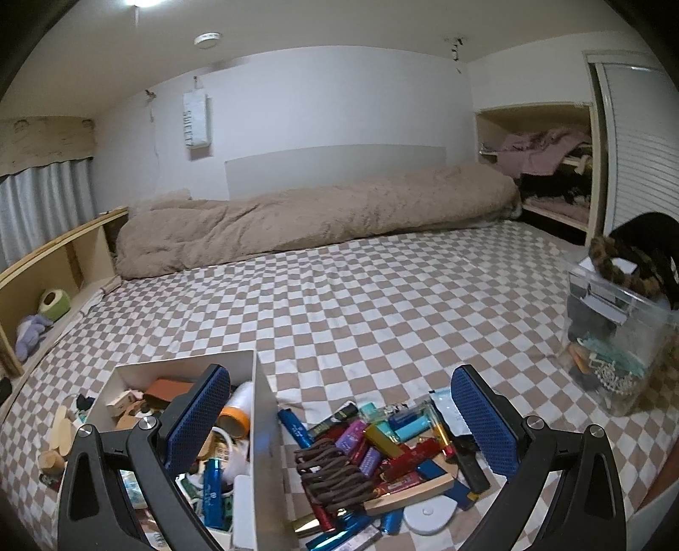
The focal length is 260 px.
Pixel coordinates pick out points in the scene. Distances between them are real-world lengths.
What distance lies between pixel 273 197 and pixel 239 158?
0.298 m

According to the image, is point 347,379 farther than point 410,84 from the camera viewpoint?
No

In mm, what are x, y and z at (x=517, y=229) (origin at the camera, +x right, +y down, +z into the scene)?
(782, -279, 951)

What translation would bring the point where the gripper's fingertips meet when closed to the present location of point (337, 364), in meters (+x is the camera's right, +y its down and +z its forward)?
(-0.009, 0.091, 0.320)

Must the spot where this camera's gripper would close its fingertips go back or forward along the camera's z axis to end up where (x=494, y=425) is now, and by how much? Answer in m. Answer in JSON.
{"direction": "back", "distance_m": 0.063}

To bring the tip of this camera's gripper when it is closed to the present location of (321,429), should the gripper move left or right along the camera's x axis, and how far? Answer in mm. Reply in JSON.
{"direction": "left", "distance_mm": 27}

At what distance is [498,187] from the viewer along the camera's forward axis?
968mm

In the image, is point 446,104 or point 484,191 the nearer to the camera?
point 484,191

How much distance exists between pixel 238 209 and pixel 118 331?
27.15 inches

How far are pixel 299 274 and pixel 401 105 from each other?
3.470 feet

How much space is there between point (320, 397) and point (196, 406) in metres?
0.331

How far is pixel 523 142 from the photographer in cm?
91.9

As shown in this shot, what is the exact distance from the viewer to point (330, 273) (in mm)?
778

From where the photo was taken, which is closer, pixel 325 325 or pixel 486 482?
pixel 486 482

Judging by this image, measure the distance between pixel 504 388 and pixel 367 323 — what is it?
306mm

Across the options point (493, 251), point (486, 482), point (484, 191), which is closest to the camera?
point (486, 482)

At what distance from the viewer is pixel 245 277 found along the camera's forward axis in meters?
0.821

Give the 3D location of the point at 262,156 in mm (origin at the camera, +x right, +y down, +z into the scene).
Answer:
(-378, -649, 1095)

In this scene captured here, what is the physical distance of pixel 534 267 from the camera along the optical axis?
670mm

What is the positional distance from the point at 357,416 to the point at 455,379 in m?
0.273

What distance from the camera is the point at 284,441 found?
12.33 inches

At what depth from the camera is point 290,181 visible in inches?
46.17

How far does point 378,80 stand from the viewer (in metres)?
1.005

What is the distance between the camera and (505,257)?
0.753 m

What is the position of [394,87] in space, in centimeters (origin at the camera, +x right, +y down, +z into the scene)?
(27.6, -106.0, 103.2)

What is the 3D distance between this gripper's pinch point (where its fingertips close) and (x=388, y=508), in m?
0.209

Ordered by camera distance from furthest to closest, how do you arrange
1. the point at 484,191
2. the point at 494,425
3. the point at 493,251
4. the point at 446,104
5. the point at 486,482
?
the point at 446,104
the point at 484,191
the point at 493,251
the point at 486,482
the point at 494,425
